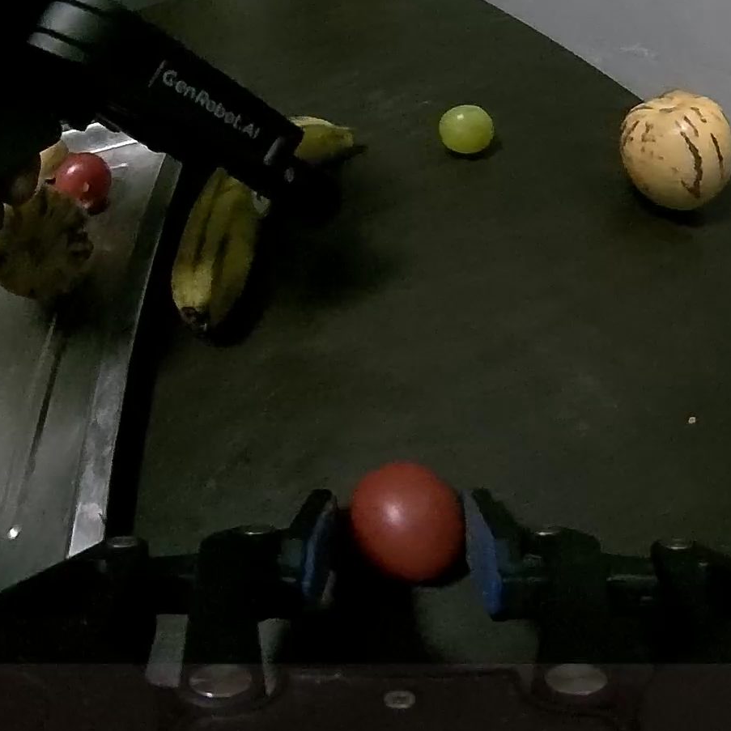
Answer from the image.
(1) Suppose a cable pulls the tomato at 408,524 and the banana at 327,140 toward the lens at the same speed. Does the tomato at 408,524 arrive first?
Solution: Yes.
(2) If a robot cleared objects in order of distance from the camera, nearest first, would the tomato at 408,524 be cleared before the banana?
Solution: Yes.
